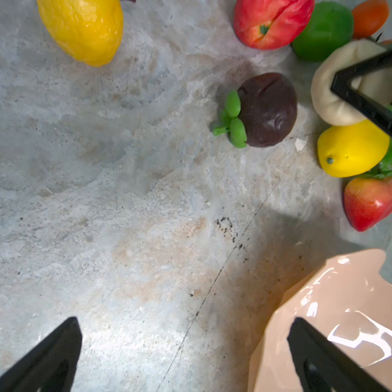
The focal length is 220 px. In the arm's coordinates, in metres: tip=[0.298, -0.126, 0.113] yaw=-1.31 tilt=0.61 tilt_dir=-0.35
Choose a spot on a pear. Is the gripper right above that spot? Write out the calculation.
Pear: at (327, 81)
Going straight down, the gripper lands at: (136, 267)
Error right in the picture ≈ 0.158 m
Error up in the picture ≈ 0.153 m
Picture right, in the arm's axes = (cos(yaw), sin(yaw)) = (cos(-1.31), sin(-1.31)) = (0.258, -0.966)
Picture up, in the arm's axes = (-sin(yaw), cos(yaw)) = (0.966, 0.258)
Move = error right · picture right + error up · picture up = 0.158 · (0.258, -0.966) + 0.153 · (0.966, 0.258) = (0.189, -0.113) m
New position = tip + move = (0.298, -0.126) + (0.189, -0.113) = (0.487, -0.239) m
Length of the move = √(0.189² + (-0.113)²) = 0.220 m
Lined up (within 0.02 m)? 0.220 ≥ 0.02, so no
